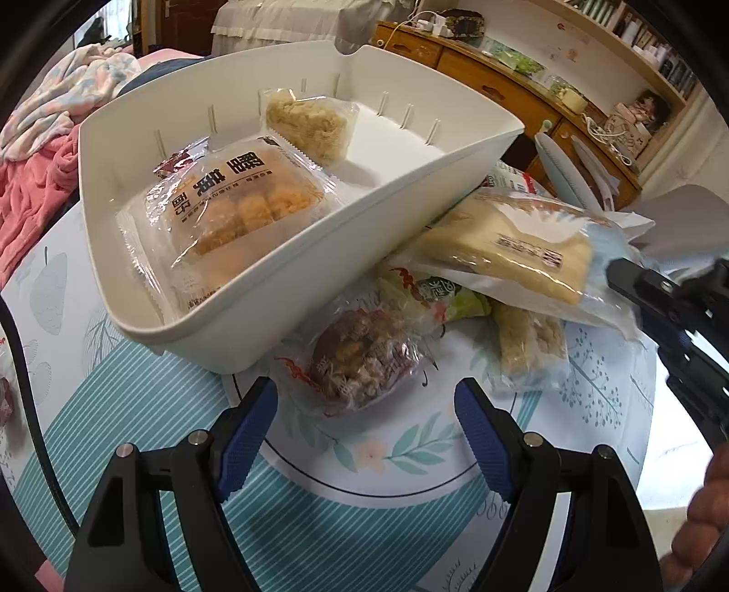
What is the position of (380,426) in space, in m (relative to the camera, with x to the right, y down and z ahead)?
(0.009, 0.063, 0.143)

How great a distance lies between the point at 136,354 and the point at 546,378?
0.269 meters

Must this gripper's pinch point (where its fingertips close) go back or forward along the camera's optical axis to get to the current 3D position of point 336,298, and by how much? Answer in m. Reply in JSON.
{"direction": "forward", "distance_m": 0.032}

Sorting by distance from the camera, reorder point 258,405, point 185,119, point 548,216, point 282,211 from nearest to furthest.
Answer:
point 258,405
point 282,211
point 548,216
point 185,119

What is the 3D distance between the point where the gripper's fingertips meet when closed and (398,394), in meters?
0.033

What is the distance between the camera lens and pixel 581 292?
109 mm

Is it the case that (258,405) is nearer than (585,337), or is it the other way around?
(258,405)

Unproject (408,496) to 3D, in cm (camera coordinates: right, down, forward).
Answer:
(2.5, 10.3, 12.8)

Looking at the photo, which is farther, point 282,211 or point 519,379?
point 519,379

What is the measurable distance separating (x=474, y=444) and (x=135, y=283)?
162 millimetres

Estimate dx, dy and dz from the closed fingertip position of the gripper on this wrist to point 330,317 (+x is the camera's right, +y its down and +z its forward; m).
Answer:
(-0.018, -0.030, 0.020)

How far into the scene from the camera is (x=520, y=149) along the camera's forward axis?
30.49 inches

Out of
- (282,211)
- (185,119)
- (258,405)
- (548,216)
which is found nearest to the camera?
(258,405)

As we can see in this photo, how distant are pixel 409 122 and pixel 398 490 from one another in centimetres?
34.8

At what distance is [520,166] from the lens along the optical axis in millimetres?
828

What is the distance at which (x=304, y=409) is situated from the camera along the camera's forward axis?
0.139 meters

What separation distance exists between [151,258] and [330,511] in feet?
0.514

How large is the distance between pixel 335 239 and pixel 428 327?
82mm

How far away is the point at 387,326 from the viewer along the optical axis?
141 millimetres

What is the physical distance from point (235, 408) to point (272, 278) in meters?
0.048

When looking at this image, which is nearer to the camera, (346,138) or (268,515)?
(268,515)

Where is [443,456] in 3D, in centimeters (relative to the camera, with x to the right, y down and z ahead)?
(4.6, 8.5, 14.1)

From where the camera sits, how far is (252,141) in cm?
13.7

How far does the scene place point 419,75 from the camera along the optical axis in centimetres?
22.0

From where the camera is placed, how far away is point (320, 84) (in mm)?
267

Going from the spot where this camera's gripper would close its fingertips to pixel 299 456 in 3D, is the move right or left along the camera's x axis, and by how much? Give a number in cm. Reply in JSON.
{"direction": "left", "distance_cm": 3.2}

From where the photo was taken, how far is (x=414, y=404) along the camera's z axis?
152 mm
